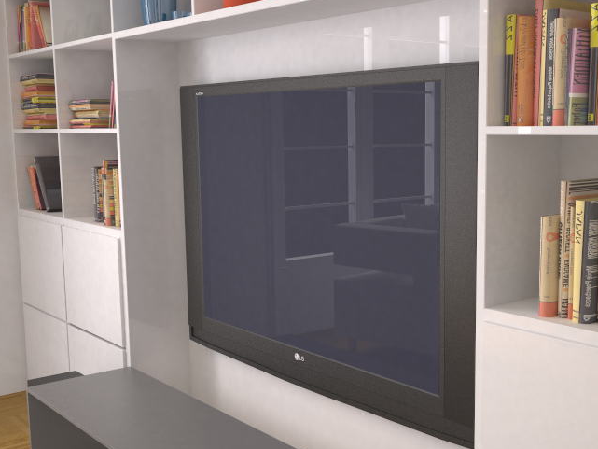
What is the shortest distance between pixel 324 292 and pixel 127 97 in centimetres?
131

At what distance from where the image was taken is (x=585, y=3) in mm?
1889

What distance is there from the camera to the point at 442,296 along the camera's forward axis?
91.2 inches

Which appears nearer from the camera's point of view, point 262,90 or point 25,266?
point 262,90

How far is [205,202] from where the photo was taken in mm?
3371

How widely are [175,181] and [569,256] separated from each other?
7.23 feet

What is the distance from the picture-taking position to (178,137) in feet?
12.0

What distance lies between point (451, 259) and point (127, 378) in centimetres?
170

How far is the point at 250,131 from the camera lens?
10.0ft

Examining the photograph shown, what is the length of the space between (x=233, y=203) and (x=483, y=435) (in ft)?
5.09

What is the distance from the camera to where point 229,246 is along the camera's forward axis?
128 inches

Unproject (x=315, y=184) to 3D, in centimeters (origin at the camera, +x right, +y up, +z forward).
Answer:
(6, 13, 276)

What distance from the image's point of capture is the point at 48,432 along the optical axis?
3.41 m

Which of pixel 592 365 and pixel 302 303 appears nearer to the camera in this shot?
pixel 592 365

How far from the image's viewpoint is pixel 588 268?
173 cm

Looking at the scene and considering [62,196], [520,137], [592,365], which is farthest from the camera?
[62,196]

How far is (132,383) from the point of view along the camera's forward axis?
337 cm

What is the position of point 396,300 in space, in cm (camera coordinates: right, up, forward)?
(29, -23, 248)

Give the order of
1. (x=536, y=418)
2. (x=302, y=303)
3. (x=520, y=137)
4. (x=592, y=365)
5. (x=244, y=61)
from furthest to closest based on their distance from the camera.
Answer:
1. (x=244, y=61)
2. (x=302, y=303)
3. (x=520, y=137)
4. (x=536, y=418)
5. (x=592, y=365)

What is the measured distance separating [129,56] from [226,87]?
0.56 m

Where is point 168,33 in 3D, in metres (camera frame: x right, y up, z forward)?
(-0.50, 0.73, 3.23)

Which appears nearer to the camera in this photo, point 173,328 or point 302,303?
point 302,303

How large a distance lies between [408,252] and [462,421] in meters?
0.51
